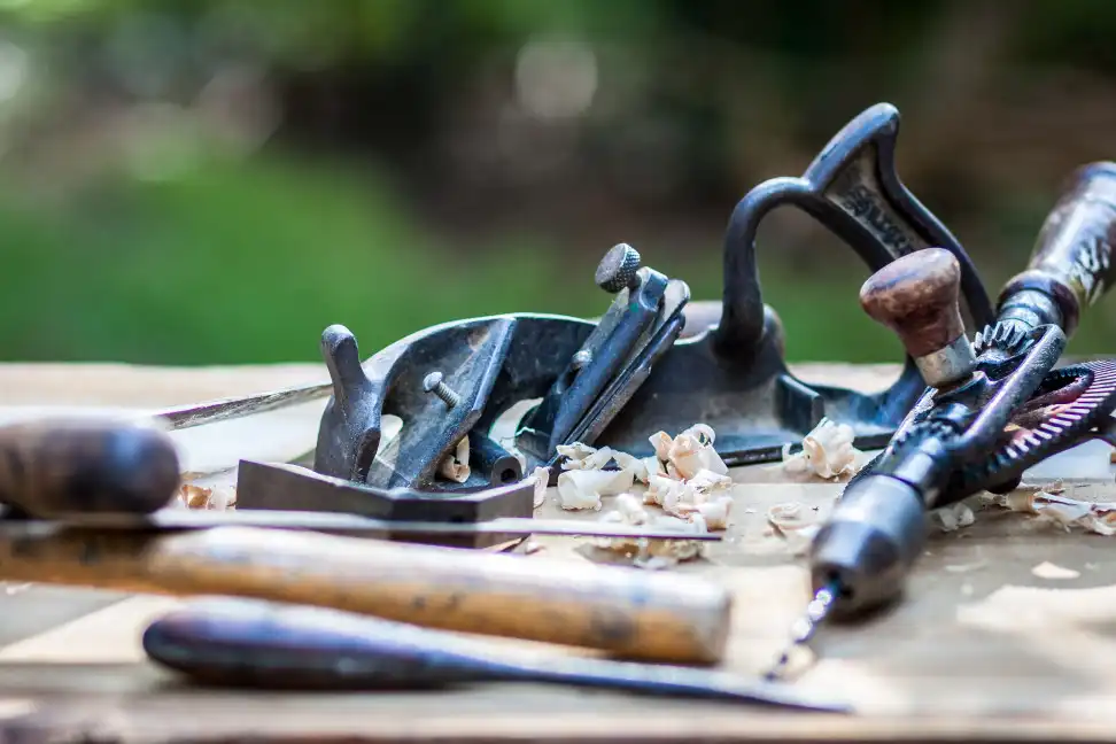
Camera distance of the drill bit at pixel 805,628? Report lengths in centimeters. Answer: About 53.1cm
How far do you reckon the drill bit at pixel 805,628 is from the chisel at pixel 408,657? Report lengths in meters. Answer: About 0.126m
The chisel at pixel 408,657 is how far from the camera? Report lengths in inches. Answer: About 19.6in
